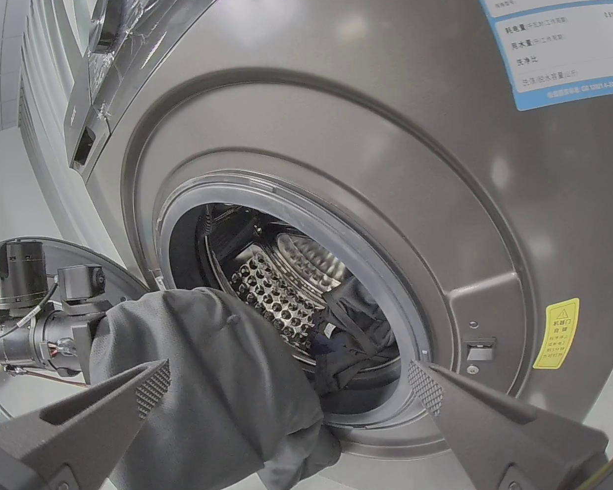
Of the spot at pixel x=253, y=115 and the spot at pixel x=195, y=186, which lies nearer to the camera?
the spot at pixel x=253, y=115

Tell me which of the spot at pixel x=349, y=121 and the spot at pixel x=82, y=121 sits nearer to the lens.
the spot at pixel x=349, y=121

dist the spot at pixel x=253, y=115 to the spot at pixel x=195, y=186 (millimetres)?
approximately 88 millimeters

